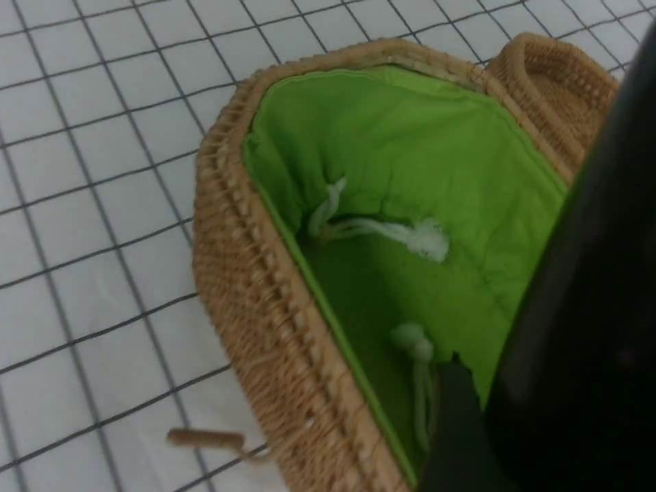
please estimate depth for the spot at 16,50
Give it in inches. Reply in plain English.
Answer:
The camera sees the spot at 16,50 at a depth of 18.0 in.
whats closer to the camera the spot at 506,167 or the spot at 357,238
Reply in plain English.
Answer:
Looking at the spot at 506,167 and the spot at 357,238, the camera sits closer to the spot at 506,167.
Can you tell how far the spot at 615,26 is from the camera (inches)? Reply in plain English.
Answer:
The camera sees the spot at 615,26 at a depth of 21.8 in.
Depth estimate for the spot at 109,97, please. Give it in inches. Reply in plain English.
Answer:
The camera is separated from the spot at 109,97 by 17.5 in.
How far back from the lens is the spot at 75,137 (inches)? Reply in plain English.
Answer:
The estimated depth of the spot at 75,137 from the camera is 16.6 in.
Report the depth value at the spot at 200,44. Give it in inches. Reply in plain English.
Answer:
From the lens, the spot at 200,44 is about 18.9 in away.
